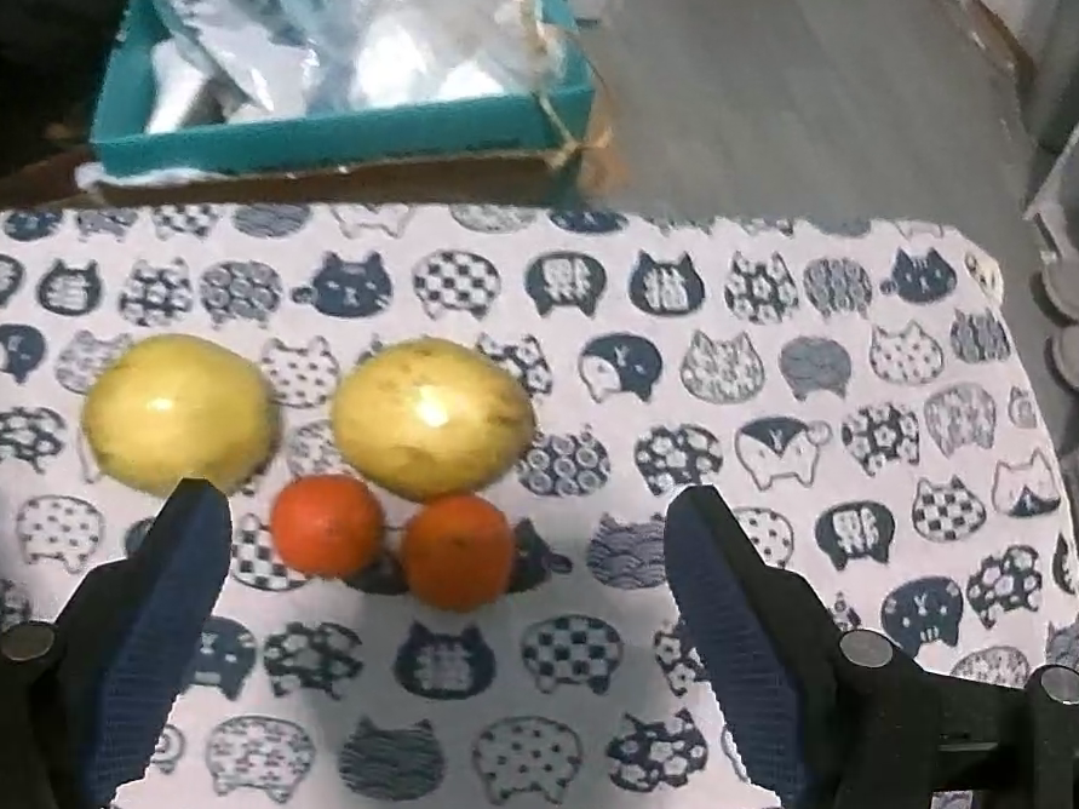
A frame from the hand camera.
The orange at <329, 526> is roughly 4 cm across.
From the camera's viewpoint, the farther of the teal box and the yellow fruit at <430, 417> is the teal box.
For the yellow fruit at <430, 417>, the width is 7 cm.
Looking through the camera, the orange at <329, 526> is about 27 cm away.
